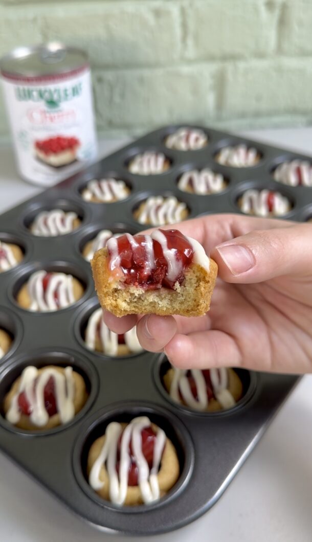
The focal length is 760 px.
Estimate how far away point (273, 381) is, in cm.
32.9
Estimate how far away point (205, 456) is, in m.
0.299
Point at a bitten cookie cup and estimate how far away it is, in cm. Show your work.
Position in the image: (154, 275)
Edges: (92, 271), (216, 277)
Size in the image = √((216 - 92)² + (277 - 271)²) = 124 px
Actual size ≈ 4.4 cm
Distance = focal length × actual size / size in the image = 760 × 4.4 / 124 = 27.0 cm
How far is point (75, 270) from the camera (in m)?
0.401
